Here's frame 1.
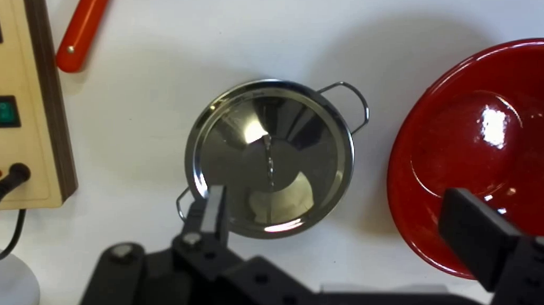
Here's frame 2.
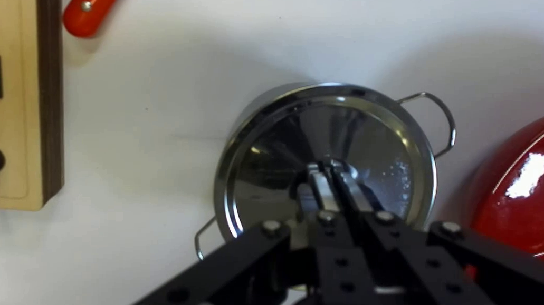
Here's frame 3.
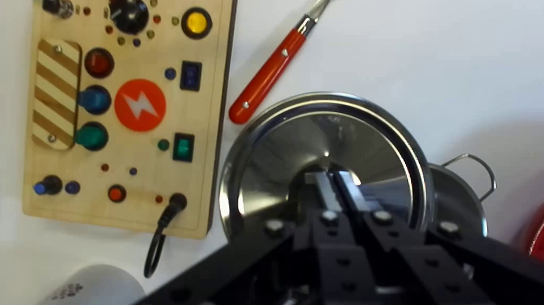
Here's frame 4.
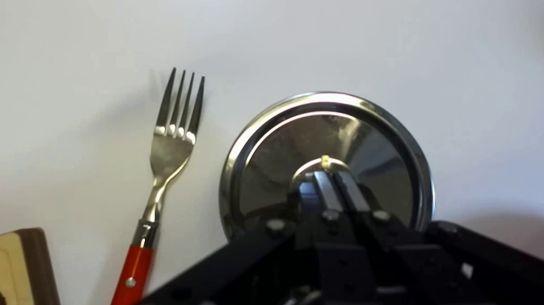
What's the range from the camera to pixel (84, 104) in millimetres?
245 mm

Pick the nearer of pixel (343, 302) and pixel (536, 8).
Pixel (343, 302)

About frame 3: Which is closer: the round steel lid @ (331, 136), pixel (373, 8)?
The round steel lid @ (331, 136)

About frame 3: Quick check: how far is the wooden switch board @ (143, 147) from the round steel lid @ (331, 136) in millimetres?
171 mm

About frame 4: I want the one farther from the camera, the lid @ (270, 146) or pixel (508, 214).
Pixel (508, 214)

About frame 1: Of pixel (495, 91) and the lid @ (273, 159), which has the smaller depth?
The lid @ (273, 159)

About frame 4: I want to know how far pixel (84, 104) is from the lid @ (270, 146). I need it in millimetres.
133 mm

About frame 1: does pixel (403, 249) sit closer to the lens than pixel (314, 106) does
No

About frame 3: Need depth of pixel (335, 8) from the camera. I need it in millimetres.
317 mm

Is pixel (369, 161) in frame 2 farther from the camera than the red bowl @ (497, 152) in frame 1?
No

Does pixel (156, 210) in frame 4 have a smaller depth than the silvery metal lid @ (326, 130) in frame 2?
No

